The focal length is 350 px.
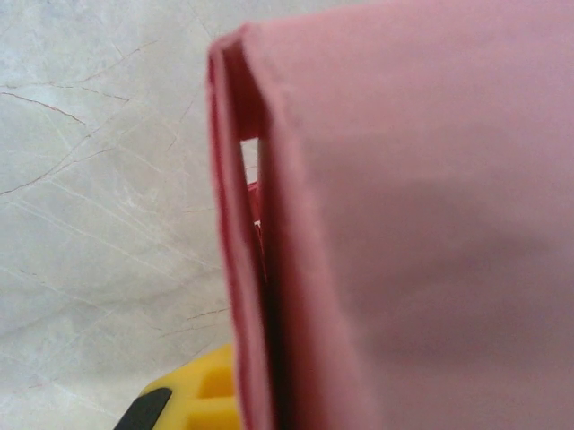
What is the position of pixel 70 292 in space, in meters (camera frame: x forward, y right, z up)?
(0.117, -0.071, -0.026)

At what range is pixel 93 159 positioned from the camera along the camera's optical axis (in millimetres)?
122

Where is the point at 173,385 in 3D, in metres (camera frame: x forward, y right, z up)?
(0.063, -0.020, -0.031)

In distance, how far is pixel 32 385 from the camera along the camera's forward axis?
4.47 inches

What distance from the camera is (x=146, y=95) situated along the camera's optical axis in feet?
0.413

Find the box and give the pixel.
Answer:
[431, 225]

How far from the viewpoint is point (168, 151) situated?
0.410ft

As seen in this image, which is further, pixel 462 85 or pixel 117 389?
pixel 462 85

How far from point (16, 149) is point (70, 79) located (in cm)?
3.0

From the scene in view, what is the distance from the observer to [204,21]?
131 mm

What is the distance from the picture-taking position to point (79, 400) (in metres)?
0.115

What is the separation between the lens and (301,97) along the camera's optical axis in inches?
5.05

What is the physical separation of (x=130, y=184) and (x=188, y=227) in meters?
0.025

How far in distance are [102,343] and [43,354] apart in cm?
1.9

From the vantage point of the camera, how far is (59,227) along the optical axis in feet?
0.390

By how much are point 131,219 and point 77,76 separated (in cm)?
5.5
